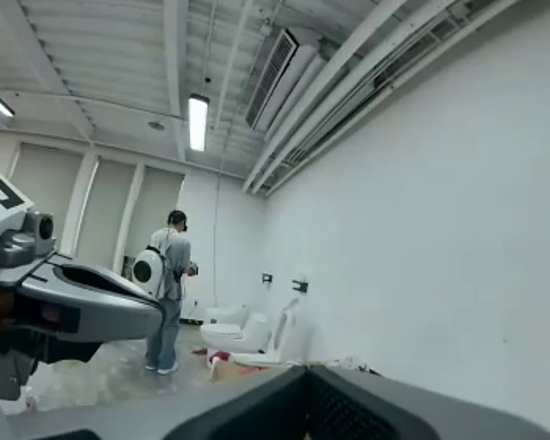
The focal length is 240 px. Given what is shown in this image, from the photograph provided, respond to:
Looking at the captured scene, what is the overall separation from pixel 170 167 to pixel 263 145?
6.333 feet

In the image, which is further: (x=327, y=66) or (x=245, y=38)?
(x=245, y=38)

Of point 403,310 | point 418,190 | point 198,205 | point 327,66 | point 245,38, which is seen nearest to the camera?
point 403,310

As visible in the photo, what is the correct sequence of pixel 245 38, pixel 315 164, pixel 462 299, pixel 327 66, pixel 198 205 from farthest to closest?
pixel 198 205 > pixel 315 164 > pixel 245 38 > pixel 327 66 > pixel 462 299

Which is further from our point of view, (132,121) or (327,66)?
(132,121)

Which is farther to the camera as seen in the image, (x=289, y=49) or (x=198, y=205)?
(x=198, y=205)

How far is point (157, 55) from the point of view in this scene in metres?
2.035

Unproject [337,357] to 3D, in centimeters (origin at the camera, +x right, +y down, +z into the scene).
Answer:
(40.1, 91.7, 137.9)

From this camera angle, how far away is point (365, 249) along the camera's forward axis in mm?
1450

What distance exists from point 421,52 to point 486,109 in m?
0.675

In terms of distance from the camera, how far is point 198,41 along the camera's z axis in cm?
185.1

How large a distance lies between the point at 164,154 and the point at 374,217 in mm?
3787

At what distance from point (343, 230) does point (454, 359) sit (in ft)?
3.956

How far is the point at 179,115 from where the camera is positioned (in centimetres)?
272.4

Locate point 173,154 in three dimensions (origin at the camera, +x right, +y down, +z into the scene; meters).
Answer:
(-1.769, -1.151, 4.045)

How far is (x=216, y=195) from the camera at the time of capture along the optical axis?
4.348m

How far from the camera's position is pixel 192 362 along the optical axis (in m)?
2.306

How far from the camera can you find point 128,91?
8.580 feet

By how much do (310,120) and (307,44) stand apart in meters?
0.697

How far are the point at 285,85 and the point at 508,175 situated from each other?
175.2 cm

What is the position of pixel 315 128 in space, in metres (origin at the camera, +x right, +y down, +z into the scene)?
(0.386, -0.932, 2.320)

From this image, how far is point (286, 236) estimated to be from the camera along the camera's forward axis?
299.9 centimetres

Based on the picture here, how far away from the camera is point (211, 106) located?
2765 millimetres
